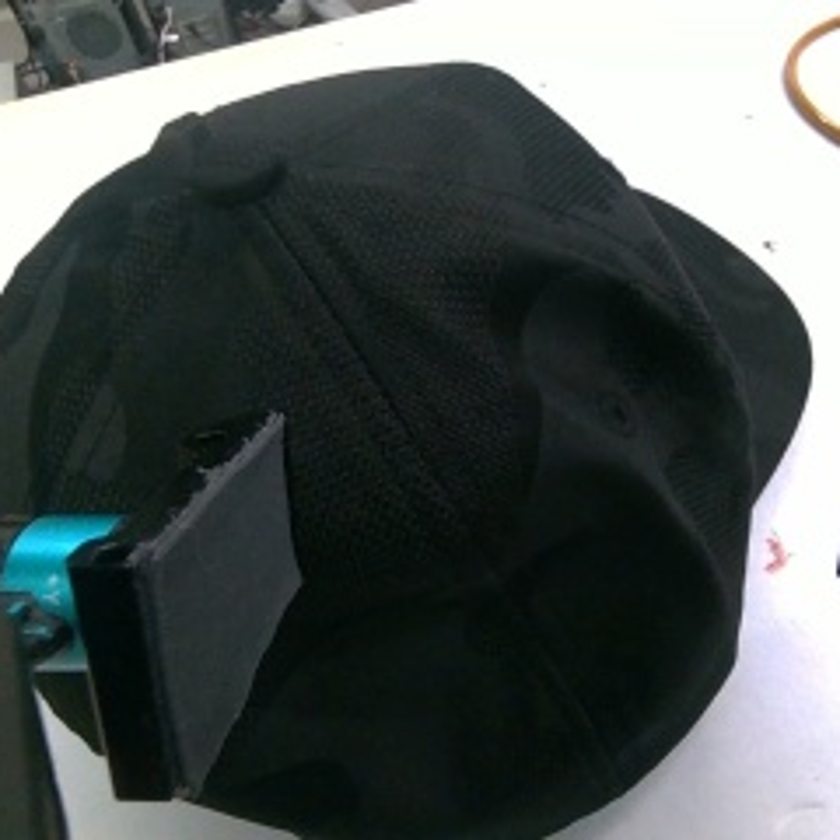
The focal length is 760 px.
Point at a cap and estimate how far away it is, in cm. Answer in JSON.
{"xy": [369, 260], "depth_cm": 12.1}
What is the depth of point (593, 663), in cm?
14.5
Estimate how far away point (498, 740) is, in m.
0.144
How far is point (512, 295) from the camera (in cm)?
12.6
